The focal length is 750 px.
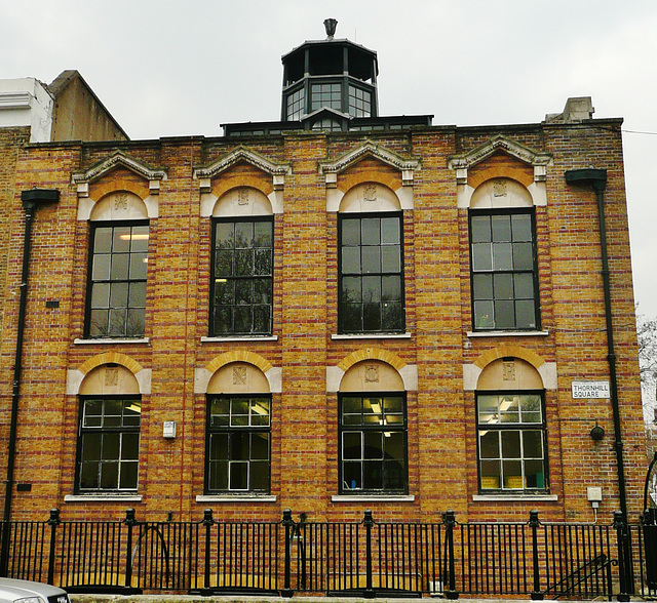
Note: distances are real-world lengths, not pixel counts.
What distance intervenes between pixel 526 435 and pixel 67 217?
10330 millimetres

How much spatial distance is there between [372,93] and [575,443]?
65.8 ft

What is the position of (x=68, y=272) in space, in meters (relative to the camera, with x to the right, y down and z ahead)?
(-5.40, -0.61, 15.55)

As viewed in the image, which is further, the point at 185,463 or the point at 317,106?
the point at 317,106

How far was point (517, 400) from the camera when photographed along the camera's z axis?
14.4m

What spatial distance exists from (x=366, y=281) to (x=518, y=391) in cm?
366

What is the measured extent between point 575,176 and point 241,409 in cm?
802

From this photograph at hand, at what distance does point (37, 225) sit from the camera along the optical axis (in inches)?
625

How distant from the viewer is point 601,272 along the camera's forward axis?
47.3ft

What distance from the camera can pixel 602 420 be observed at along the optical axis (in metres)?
13.9

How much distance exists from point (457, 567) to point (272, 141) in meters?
9.17

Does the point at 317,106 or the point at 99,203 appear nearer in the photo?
the point at 99,203

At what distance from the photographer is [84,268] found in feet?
51.3

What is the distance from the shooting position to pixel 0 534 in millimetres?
14297

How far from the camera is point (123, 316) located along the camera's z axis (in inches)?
611

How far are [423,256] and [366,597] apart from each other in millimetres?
6614

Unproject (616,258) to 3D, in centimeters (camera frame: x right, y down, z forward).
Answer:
(555, -82, 1445)

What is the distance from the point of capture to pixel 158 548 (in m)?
13.9

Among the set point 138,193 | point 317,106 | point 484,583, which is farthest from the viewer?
point 317,106

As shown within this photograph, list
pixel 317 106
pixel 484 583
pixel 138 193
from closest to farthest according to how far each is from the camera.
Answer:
pixel 484 583
pixel 138 193
pixel 317 106

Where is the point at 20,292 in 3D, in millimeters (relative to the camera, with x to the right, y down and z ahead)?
(-6392, -181, 15539)

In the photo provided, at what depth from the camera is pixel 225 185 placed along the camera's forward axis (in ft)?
51.4
